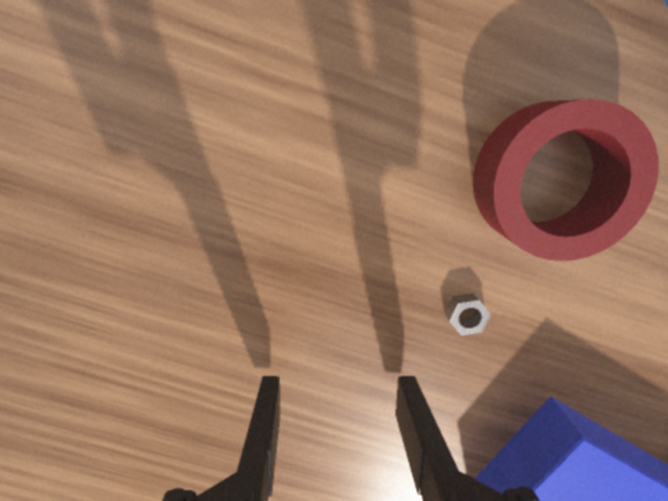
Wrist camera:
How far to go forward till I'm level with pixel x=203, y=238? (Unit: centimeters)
approx. 1.0 cm
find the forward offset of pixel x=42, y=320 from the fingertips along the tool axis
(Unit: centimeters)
approx. 1.1 cm
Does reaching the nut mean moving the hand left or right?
right
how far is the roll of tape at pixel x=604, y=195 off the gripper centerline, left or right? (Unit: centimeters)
8.3 cm right
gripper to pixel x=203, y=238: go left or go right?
left
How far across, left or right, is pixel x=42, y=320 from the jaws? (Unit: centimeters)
11.1 cm left
